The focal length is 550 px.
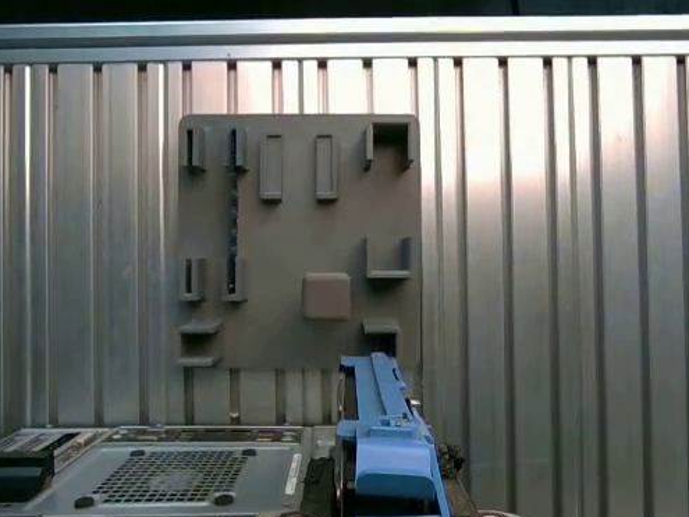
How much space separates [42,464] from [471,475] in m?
0.33

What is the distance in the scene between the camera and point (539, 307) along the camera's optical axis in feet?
1.56

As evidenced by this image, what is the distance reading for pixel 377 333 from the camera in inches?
17.56

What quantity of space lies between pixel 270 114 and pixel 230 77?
0.175 feet

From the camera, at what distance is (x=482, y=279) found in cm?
47.6

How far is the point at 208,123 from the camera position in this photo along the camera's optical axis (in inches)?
18.50

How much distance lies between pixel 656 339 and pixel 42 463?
1.577ft

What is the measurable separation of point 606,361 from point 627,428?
0.199 ft

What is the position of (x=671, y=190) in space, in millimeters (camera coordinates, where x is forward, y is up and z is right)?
(475, 60, 286)

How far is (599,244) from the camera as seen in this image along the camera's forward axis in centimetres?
47.7

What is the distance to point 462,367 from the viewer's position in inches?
18.69

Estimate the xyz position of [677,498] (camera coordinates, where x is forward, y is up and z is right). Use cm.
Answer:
(47.3, -20.7, 28.8)

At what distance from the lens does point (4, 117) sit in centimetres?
47.9

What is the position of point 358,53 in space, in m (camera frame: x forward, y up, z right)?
(0.477, 0.179, 0.012)

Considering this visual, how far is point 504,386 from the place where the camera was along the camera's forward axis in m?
0.47

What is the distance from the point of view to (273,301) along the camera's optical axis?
0.47 meters

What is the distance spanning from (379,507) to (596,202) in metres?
0.43

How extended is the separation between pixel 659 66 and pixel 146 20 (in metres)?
1.17
